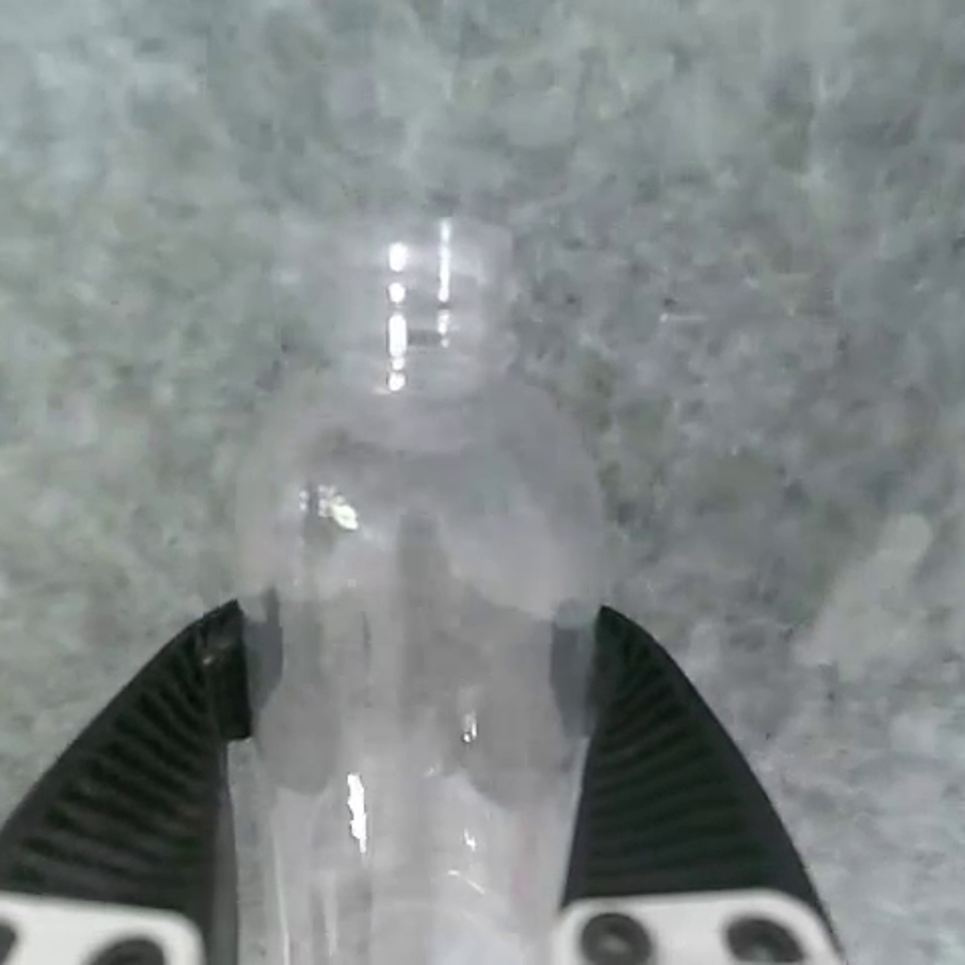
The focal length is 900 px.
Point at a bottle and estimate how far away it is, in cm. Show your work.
Pixel: (421, 503)
Edge pixels: (238, 591), (602, 591)
Span in the image = 602 − 238 = 364 px
Actual span ≈ 5.1 cm
Distance from the camera = focal length × actual span / span in the image = 900 × 5.1 / 364 = 12.6 cm
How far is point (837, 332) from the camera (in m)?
0.120
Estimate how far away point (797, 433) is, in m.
0.125
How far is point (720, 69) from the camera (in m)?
0.108
